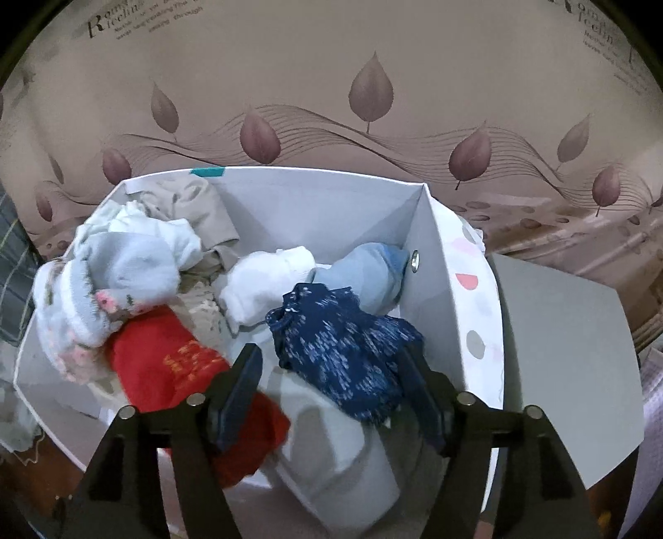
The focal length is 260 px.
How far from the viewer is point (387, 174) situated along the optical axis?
0.351 metres

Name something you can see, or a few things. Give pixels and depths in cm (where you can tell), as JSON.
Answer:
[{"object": "white box", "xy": [439, 290], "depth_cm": 14.2}, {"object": "navy underwear", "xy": [344, 344]}]

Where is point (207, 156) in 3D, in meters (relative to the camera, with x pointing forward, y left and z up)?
(0.336, 0.194, 0.198)

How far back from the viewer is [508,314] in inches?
11.25

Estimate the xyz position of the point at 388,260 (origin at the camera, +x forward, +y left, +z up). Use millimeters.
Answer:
(216, -50, 18)

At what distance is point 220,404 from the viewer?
0.070 meters

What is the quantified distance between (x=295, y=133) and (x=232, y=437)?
341mm

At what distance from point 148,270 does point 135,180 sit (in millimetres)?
150

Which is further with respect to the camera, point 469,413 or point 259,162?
point 259,162

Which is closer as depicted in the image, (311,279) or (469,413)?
(469,413)

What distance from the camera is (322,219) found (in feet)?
0.720

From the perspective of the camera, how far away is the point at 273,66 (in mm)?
214

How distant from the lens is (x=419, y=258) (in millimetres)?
189

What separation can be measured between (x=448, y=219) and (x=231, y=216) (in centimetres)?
27.3

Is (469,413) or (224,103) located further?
(224,103)

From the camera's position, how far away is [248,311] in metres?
0.199

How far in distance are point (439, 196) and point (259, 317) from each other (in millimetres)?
324

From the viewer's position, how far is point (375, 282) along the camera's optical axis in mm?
206
